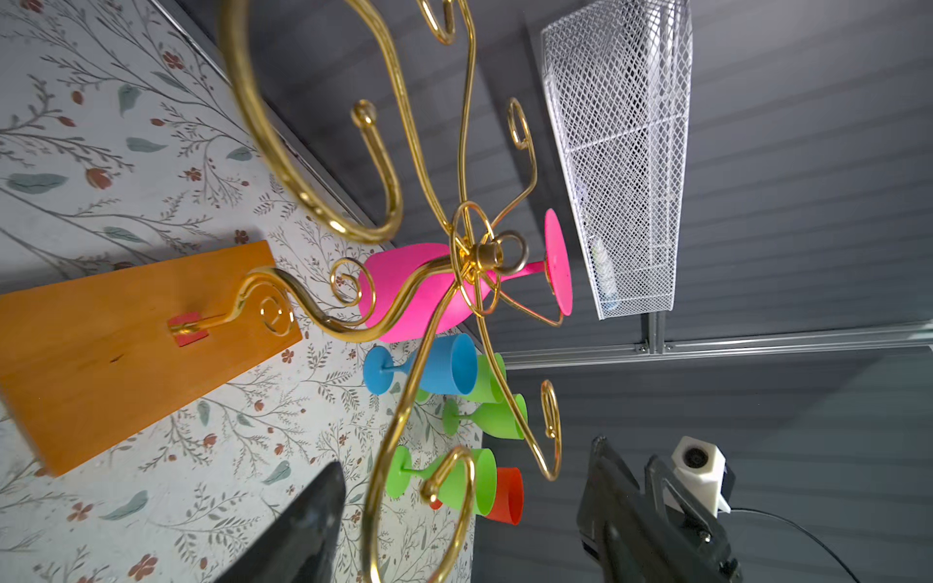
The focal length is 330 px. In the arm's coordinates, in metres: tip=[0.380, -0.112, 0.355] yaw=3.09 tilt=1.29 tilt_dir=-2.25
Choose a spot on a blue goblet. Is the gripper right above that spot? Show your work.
Blue goblet: at (452, 349)
Spot straight below the gripper: (37, 462)
Error right in the picture: about 0.294 m
Error up in the picture: about 0.125 m
Picture right, in the arm's axes = (cos(yaw), sin(yaw)) = (cos(3.09), sin(3.09)) = (-0.999, 0.052)
Picture up, in the arm's axes = (-sin(yaw), cos(yaw)) = (-0.052, -0.999)
Move = error right * picture right + error up * picture up = 0.294 * (-0.999, 0.052) + 0.125 * (-0.052, -0.999) = (-0.300, -0.110) m
New position = tip + move = (0.380, -0.112) + (-0.300, -0.110) = (0.080, -0.222) m
Length of the move = sqrt((-0.300)^2 + (-0.110)^2) = 0.320 m
Lined up (within 0.02 m)? 0.320 >= 0.02, so no
